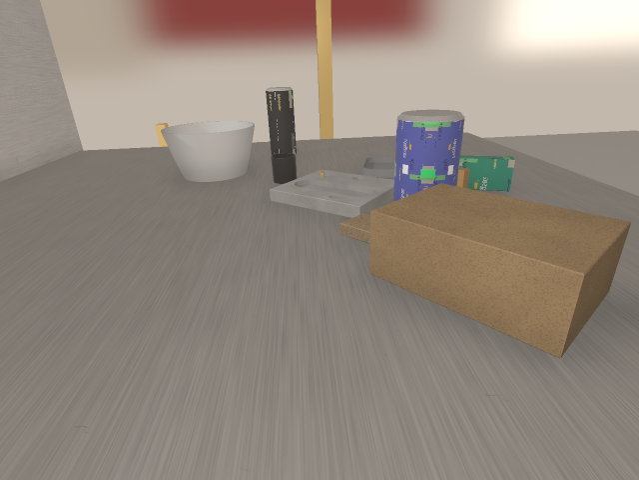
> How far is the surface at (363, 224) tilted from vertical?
89 degrees.
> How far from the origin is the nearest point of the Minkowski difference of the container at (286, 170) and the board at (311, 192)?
2.9 centimeters.
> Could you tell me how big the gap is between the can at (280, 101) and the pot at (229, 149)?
6.7 centimeters.
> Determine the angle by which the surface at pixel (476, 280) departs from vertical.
0 degrees.
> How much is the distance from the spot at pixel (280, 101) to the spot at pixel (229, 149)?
18.3 centimeters.
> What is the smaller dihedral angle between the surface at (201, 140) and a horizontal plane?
76 degrees.
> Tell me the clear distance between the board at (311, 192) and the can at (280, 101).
18.2 centimeters.
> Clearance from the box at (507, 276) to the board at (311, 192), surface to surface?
9.4 centimeters.
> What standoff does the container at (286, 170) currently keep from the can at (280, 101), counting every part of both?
14.7 centimeters.
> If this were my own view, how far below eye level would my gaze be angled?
24 degrees.
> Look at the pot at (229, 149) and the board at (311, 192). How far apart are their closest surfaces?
12.7 centimeters.
